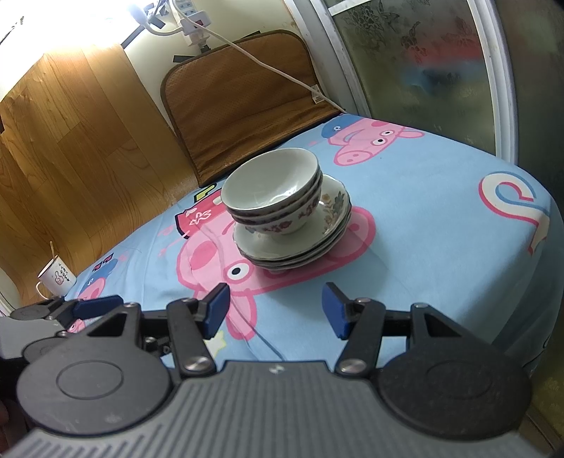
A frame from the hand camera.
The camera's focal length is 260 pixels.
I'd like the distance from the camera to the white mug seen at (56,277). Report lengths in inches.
19.0 in

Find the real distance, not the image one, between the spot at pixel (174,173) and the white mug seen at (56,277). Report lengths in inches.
16.5 in

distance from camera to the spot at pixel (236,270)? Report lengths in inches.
10.8 in

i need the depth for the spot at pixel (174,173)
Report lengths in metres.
0.622 m

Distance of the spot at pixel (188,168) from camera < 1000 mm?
yes

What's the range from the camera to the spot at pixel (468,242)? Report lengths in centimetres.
17.6 cm

